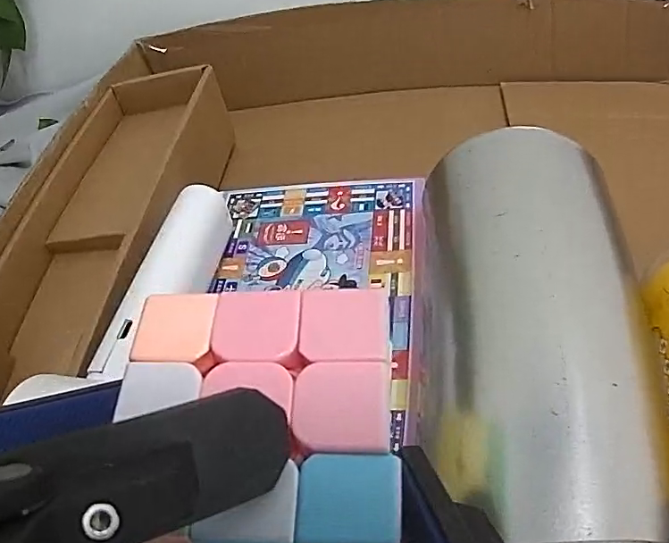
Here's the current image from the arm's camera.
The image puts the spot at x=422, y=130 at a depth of 33.4cm.
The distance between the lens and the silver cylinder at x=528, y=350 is 13.5cm.
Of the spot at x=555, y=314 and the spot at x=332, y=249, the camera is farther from the spot at x=332, y=249.
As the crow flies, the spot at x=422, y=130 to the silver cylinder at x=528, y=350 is 22.6cm.
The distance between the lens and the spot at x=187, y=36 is 35.4cm.
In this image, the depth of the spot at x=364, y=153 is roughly 32.9cm.
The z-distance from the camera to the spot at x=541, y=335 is 13.6cm.
